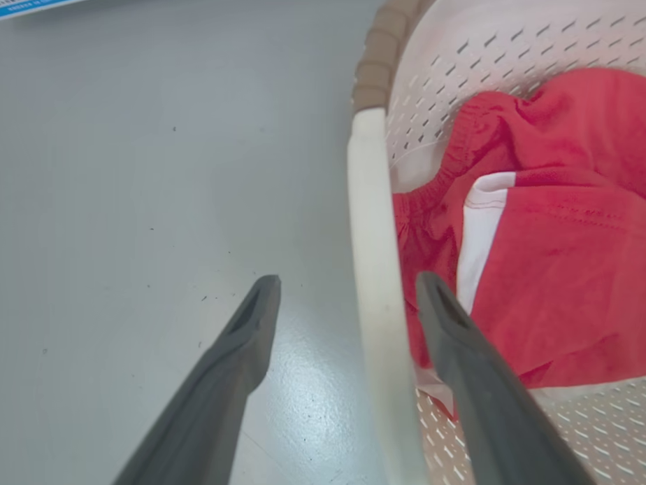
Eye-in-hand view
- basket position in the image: 537,40
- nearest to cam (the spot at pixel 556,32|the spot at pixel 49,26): The spot at pixel 556,32
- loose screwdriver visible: No
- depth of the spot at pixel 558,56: 151 mm
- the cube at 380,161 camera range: Not in frame
